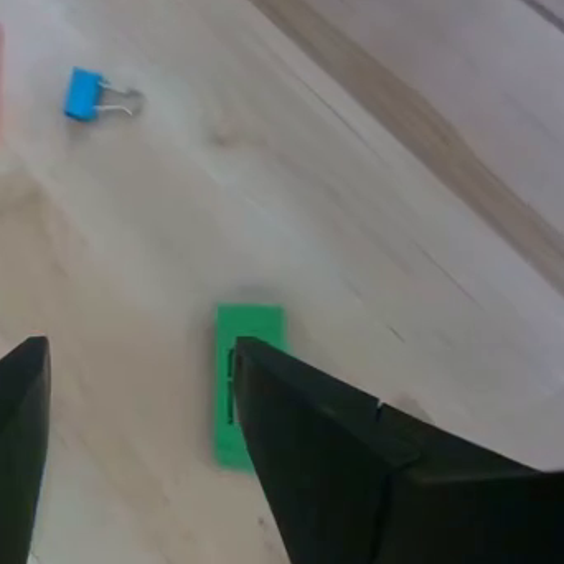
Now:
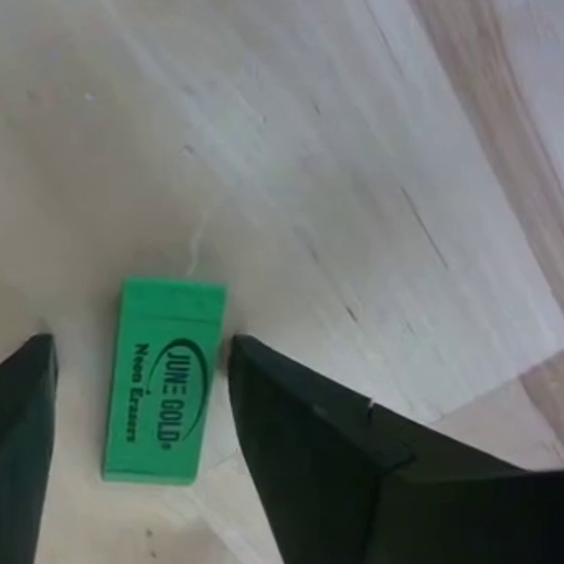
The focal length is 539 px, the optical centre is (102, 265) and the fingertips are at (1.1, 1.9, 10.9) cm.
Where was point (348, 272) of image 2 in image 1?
[385, 303]
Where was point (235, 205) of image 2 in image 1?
[289, 259]
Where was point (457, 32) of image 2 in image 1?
[427, 142]
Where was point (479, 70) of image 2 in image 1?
[450, 160]
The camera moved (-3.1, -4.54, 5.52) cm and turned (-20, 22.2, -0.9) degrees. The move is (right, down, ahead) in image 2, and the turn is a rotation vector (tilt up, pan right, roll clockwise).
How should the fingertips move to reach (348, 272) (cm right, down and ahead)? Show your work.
In image 1: (385, 303)
Lens distortion: small
With the camera's turn undone = (385, 303) rotated by (20, -22.2, 0.9) degrees = (158, 118)
Disparity in x = 158 − 348 = -190 px
Pixels from centre = 158 − 102 = 56 px
Depth = (focal length × move right − pixels from centre × move ahead) ÷ disparity = (539 × (-3.1) − 56 × 5.52) ÷ (-190) = (-1670.9 − 309.12) ÷ (-190) = -1980.02 ÷ (-190) = 10.4 cm
Right of the camera = (x − centre x) × depth ÷ focal length = (348 − 102) × 10.4 ÷ 539 = 4.7 cm
Down from the camera = (y − centre y) × depth ÷ focal length = (272 − 265) × 10.4 ÷ 539 = 0.1 cm
From the fingertips = (right, down, depth) − fingertips = (4.7, 0.1, 10.4) − (1.1, 1.9, 10.9) = (3.6, -1.8, -0.5) cm
Would closing now pinch that exact spot? maybe
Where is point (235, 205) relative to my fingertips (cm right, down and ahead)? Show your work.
In image 1: (289, 259)
Lens distortion: small
With the camera's turn undone = (289, 259) rotated by (20, -22.2, 0.9) degrees = (78, 67)
Disparity in x = 78 − 235 = -157 px
Pixels from centre = 78 − 102 = -24 px
Depth = (focal length × move right − pixels from centre × move ahead) ÷ disparity = (539 × (-3.1) − (-24) × 5.52) ÷ (-157) = (-1670.9 − (-132.48)) ÷ (-157) = -1538.42 ÷ (-157) = 9.8 cm
Right of the camera = (x − centre x) × depth ÷ focal length = (235 − 102) × 9.8 ÷ 539 = 2.4 cm
Down from the camera = (y − centre y) × depth ÷ focal length = (205 − 265) × 9.8 ÷ 539 = -1.1 cm
From the fingertips = (right, down, depth) − fingertips = (2.4, -1.1, 9.8) − (1.1, 1.9, 10.9) = (1.3, -3.0, -1.1) cm
Would closing now pinch that exact spot? no
